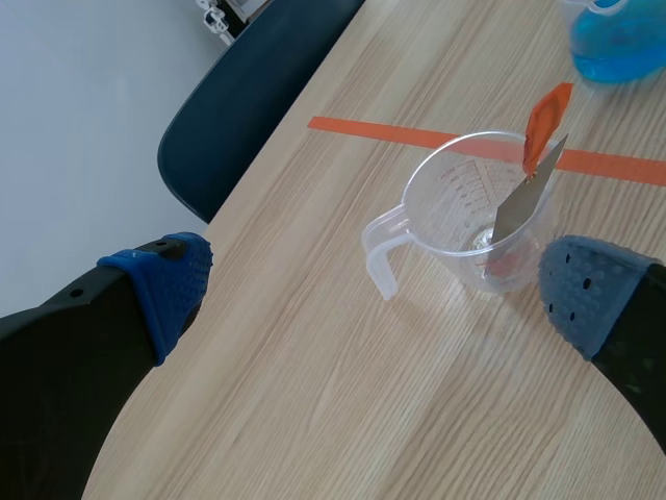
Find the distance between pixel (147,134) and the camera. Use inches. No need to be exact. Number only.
51
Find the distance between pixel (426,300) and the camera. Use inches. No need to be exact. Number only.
13
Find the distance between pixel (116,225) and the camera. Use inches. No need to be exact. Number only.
43
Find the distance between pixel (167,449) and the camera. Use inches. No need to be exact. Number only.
16
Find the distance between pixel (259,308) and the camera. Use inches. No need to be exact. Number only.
17
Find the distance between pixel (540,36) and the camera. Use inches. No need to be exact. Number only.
16
